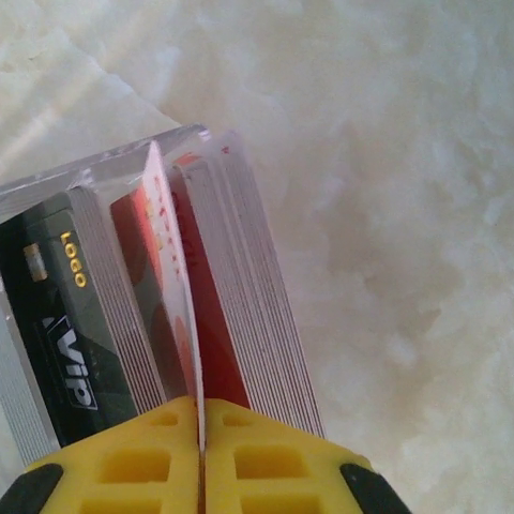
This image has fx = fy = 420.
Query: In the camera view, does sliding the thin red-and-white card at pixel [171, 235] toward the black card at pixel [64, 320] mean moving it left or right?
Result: left
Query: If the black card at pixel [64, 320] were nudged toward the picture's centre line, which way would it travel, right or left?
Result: right
